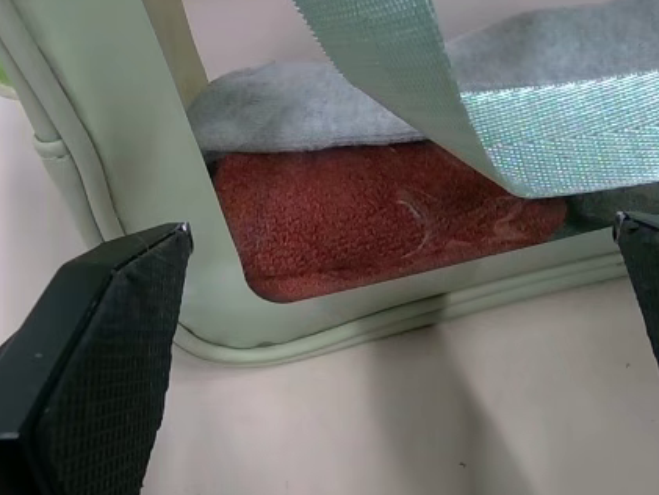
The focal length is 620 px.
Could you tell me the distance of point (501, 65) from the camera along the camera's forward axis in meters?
0.177

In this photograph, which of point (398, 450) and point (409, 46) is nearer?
point (409, 46)

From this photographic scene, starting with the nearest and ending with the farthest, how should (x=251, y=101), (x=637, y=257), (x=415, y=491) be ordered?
1. (x=637, y=257)
2. (x=415, y=491)
3. (x=251, y=101)

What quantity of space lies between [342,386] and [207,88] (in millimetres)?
88

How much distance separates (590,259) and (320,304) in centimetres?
7.2

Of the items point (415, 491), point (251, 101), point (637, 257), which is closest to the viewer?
point (637, 257)

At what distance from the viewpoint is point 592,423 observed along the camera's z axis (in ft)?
0.446

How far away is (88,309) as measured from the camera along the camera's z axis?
0.070 m

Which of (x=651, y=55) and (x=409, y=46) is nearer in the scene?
(x=409, y=46)

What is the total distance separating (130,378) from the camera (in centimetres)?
7.7

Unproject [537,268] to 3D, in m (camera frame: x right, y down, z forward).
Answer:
(0.056, 0.005, 0.165)

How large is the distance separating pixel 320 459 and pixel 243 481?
0.057ft

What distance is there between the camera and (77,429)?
65 mm

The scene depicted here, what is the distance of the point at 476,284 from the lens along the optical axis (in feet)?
0.544

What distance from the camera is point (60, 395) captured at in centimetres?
6.3

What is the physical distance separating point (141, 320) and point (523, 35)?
15.0cm

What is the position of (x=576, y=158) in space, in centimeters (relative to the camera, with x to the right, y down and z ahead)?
(4.9, -1.8, 12.1)

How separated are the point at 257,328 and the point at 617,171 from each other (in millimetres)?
93

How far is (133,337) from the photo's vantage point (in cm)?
7.9

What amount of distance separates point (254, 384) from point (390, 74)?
0.286 feet

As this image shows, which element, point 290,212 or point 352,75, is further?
point 290,212

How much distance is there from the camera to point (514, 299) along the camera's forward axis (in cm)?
16.1

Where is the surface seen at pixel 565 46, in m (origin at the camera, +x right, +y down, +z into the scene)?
(0.070, -0.059, 0.176)
